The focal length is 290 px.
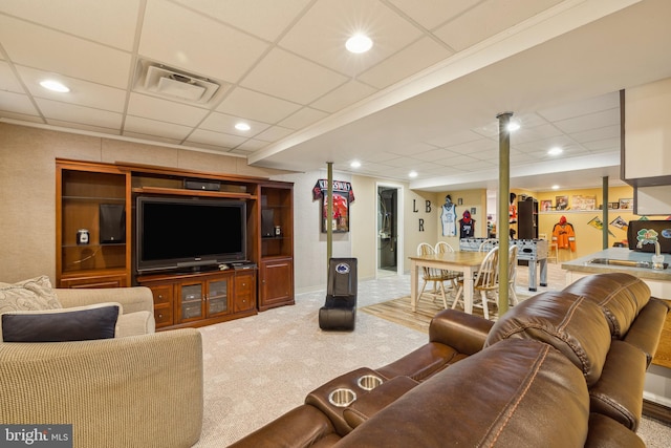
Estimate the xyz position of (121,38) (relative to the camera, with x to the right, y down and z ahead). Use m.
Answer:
(-1.28, -1.11, 1.71)

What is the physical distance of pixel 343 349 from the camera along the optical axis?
2.90 metres

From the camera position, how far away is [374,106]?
2508mm

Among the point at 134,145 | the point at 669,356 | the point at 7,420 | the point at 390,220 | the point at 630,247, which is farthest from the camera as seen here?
the point at 390,220

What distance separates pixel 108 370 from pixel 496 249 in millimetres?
3897

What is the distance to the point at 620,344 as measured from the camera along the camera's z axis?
918mm

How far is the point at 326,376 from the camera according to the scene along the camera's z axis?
7.91 feet

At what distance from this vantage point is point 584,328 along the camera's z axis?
2.57 feet

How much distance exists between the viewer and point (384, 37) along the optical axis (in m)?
1.70

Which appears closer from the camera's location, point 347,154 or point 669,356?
point 669,356

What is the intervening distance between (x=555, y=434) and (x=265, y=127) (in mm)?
3357

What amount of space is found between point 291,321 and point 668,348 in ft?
11.1

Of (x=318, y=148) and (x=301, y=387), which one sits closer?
(x=301, y=387)

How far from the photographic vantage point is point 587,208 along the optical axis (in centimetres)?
845

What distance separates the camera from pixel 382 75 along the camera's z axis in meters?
2.14

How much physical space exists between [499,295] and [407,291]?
109 inches

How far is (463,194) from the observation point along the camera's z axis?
7.77 metres

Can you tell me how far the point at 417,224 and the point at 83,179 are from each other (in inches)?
261

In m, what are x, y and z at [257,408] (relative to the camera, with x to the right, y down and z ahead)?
(-0.55, 1.30, 2.01)

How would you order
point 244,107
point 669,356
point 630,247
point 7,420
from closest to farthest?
point 7,420, point 669,356, point 244,107, point 630,247

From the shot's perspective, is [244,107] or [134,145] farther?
[134,145]

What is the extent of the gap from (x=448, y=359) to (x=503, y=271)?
1.36m

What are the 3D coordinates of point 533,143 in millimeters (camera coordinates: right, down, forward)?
(2715, -1109, 3916)
